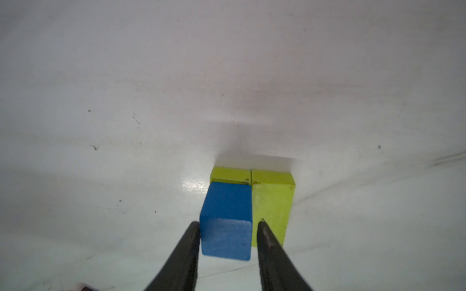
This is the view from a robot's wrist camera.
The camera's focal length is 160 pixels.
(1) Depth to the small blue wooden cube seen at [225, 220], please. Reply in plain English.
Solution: Measured from the camera, the small blue wooden cube seen at [225, 220] is 9 centimeters away.
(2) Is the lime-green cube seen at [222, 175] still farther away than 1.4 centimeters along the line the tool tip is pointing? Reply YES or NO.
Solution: YES.
